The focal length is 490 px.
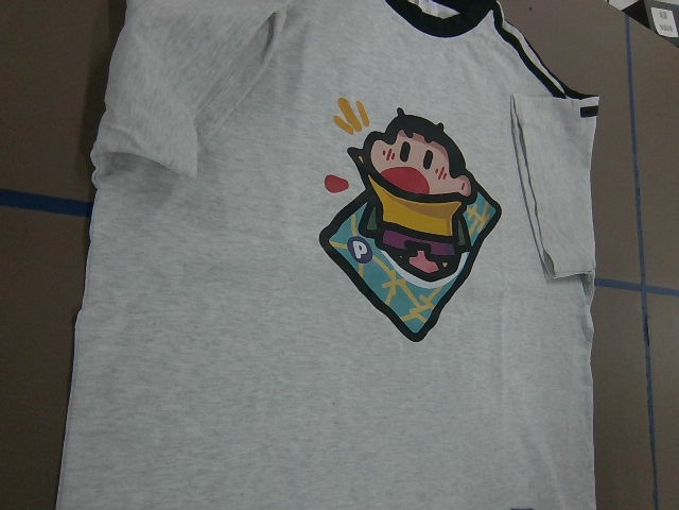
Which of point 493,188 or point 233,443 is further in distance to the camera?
point 493,188

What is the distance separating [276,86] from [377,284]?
0.183 m

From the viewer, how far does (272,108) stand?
15.55 inches

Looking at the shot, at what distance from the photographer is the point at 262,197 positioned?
381 millimetres

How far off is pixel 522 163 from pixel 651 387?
0.347m

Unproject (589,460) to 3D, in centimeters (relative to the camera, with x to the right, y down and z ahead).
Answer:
(27.6, 22.5, 54.6)

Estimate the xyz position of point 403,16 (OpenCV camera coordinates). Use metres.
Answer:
(0.062, -0.235, 0.480)

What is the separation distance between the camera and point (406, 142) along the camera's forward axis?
1.521 feet

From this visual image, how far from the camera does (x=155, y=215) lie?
1.109 feet

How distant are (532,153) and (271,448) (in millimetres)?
415

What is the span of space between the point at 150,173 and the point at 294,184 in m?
0.110

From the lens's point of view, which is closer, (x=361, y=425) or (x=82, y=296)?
(x=82, y=296)

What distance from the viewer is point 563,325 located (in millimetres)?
550

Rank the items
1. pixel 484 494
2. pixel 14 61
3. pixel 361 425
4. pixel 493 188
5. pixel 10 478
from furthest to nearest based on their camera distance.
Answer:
pixel 493 188
pixel 484 494
pixel 361 425
pixel 14 61
pixel 10 478

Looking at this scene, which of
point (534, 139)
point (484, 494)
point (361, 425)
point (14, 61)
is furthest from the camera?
point (534, 139)

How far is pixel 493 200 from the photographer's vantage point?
0.517 meters

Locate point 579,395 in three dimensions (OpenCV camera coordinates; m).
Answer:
(0.268, 0.154, 0.551)

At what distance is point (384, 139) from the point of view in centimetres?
45.0

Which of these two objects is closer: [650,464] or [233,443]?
[233,443]

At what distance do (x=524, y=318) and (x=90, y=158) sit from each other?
1.401 ft

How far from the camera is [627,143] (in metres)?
0.671

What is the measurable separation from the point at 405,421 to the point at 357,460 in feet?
0.185

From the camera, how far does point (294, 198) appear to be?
1.296ft
